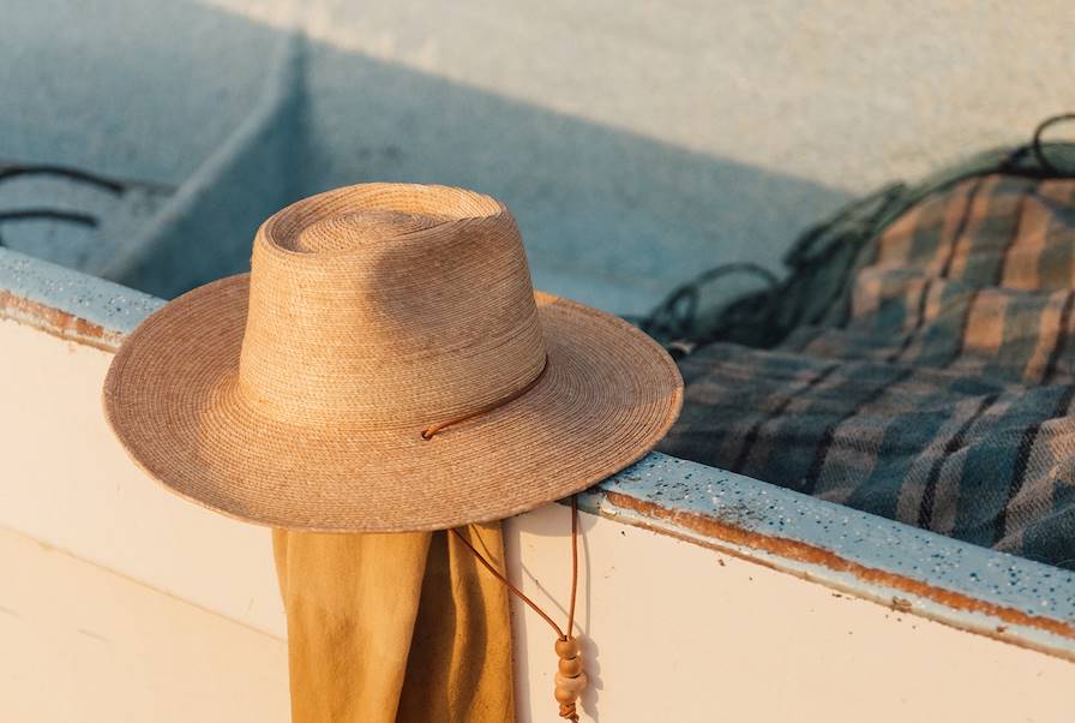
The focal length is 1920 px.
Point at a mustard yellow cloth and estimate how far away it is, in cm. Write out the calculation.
Location: (395, 626)
Edge pixels: (284, 602), (510, 652)
Span in pixels = sqrt((510 - 284)^2 + (652 - 602)^2) = 231 px
Actual span: about 14.8 cm
Depth = focal length * actual span / span in pixels = 1920 * 14.8 / 231 = 123.0 cm
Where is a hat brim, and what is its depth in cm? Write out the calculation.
Location: (383, 466)
Edge pixels: (109, 423), (666, 428)
Span in pixels = sqrt((666 - 109)^2 + (428 - 423)^2) = 557 px
Actual span: about 34.9 cm
Depth = focal length * actual span / span in pixels = 1920 * 34.9 / 557 = 120.3 cm
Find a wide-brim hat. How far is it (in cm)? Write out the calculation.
Location: (388, 376)
Edge pixels: (104, 381), (676, 371)
Span in pixels = sqrt((676 - 104)^2 + (381 - 371)^2) = 572 px
Actual span: about 35.7 cm
Depth = focal length * actual span / span in pixels = 1920 * 35.7 / 572 = 119.8 cm
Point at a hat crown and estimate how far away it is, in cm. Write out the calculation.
Location: (388, 309)
Edge pixels: (246, 330), (532, 287)
Span in pixels = sqrt((532 - 246)^2 + (330 - 287)^2) = 289 px
Actual span: about 18.0 cm
Depth = focal length * actual span / span in pixels = 1920 * 18.0 / 289 = 119.6 cm
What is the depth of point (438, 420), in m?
1.203
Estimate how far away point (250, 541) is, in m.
1.307
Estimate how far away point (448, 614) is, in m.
1.228
